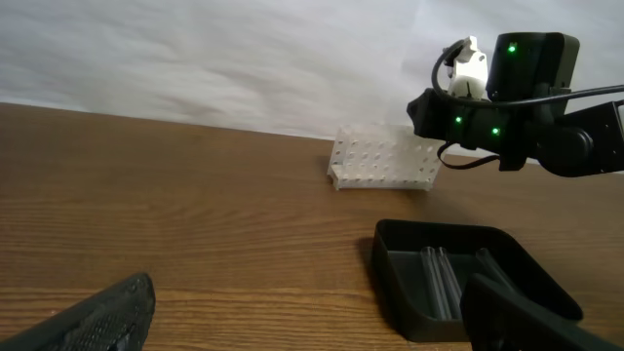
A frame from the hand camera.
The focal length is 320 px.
Does the white rack at (379, 160) stretch wider than 20 centimeters? (Y/N)
=> N
Length of the white rack at (379, 160)? Tell me briefly.
=> close to 16.9 centimeters
